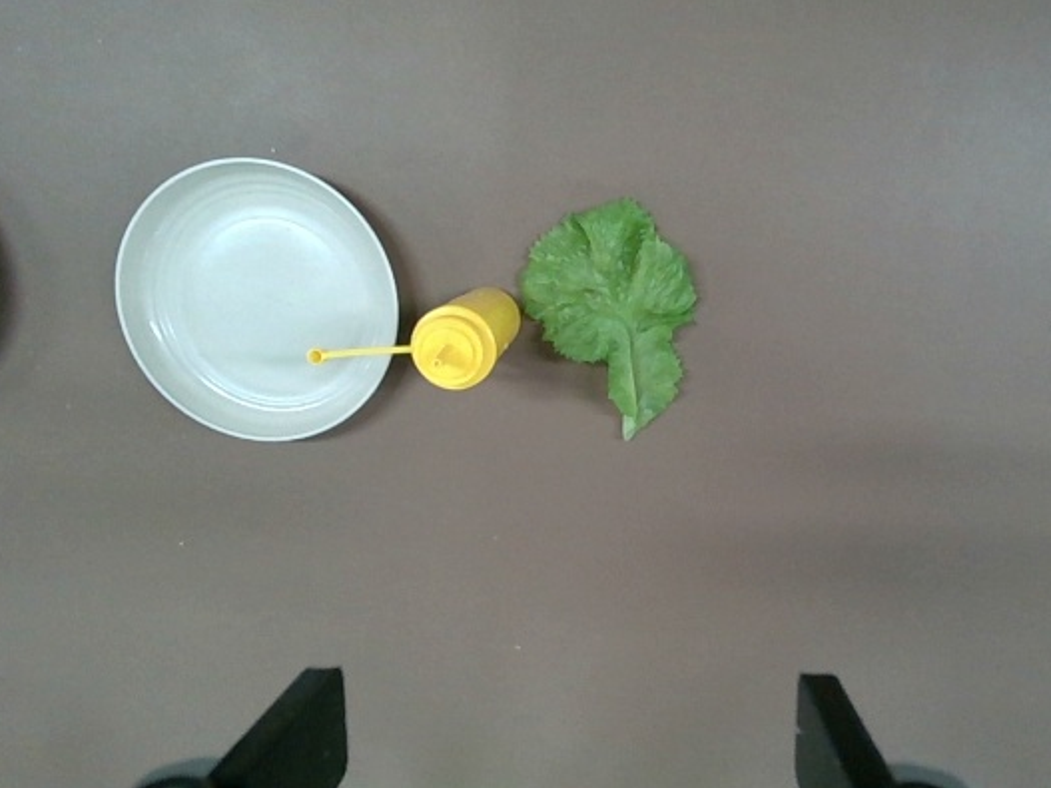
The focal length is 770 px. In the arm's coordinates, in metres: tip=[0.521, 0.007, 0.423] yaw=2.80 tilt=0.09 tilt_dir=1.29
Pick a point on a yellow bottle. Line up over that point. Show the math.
Yellow bottle: at (461, 336)
Where the gripper would land: (605, 375)
Gap right in the image ≈ -0.075 m
Gap up in the image ≈ 0.048 m
Image right, in the arm's axes = (cos(yaw), sin(yaw)) = (cos(2.80), sin(2.80)) = (-0.942, 0.335)
Image up, in the arm's axes = (-sin(yaw), cos(yaw)) = (-0.335, -0.942)
Move = gap right × image right + gap up × image up = -0.075 × (-0.942, 0.335) + 0.048 × (-0.335, -0.942) = (0.055, -0.070) m
Target = tip + move = (0.521, 0.007) + (0.055, -0.070) = (0.576, -0.063) m
Length of the move = √(0.055² + (-0.070)²) = 0.089 m
Lined up before moving (within 0.02 m)? 0.089 ≥ 0.02, so no
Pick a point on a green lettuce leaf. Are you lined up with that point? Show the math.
Green lettuce leaf: at (609, 288)
Where the gripper would land: (605, 375)
Gap right in the image ≈ 0.004 m
Gap up in the image ≈ 0.066 m
Image right, in the arm's axes = (cos(yaw), sin(yaw)) = (cos(2.80), sin(2.80)) = (-0.942, 0.335)
Image up, in the arm's axes = (-sin(yaw), cos(yaw)) = (-0.335, -0.942)
Move = gap right × image right + gap up × image up = 0.004 × (-0.942, 0.335) + 0.066 × (-0.335, -0.942) = (-0.026, -0.061) m
Target = tip + move = (0.521, 0.007) + (-0.026, -0.061) = (0.495, -0.054) m
Length of the move = √((-0.026)² + (-0.061)²) = 0.066 m
Lined up (within 0.02 m)? 0.066 ≥ 0.02, so no
